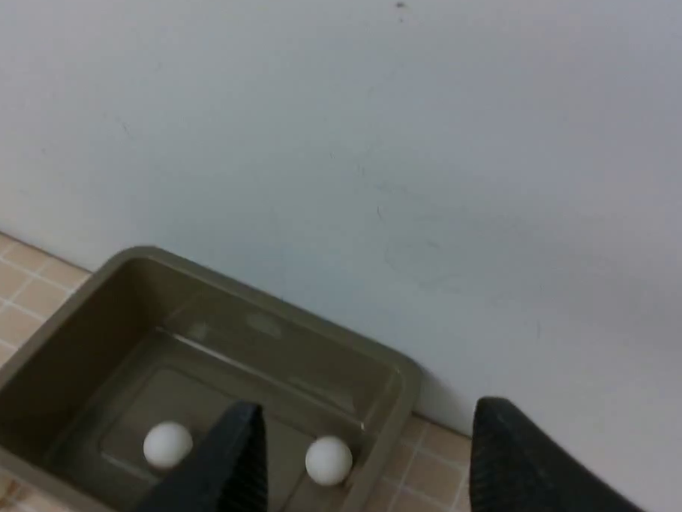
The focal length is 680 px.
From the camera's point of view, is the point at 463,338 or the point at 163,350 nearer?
the point at 463,338

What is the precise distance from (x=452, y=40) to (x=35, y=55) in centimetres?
31.4

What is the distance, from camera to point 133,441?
59.8 centimetres

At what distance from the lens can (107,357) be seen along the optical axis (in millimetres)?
634

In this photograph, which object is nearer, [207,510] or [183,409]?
[207,510]

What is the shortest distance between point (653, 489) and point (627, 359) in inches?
6.59

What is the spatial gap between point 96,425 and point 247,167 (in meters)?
0.298

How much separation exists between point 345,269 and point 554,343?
15.4cm

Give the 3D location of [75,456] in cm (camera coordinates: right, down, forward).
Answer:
(-22.9, 17.4, 58.7)

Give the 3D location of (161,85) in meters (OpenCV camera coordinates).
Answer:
(-0.116, -0.110, 0.443)

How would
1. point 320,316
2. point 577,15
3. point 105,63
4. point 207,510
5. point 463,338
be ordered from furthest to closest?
1. point 320,316
2. point 463,338
3. point 105,63
4. point 577,15
5. point 207,510

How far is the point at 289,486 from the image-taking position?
57.7cm

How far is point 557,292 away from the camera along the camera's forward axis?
1.365 ft

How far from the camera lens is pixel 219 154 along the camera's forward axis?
1.535 ft

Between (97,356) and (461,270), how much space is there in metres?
0.362

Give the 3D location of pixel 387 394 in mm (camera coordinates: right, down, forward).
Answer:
(39, 117, 571)

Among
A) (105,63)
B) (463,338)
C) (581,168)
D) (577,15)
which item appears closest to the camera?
(577,15)

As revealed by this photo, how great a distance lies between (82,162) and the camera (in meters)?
0.558

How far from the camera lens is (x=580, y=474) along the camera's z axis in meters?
0.089

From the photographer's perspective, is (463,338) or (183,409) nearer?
(463,338)

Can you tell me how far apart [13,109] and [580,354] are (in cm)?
46.6

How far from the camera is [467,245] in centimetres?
42.1

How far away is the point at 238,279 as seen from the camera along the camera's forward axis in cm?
58.9
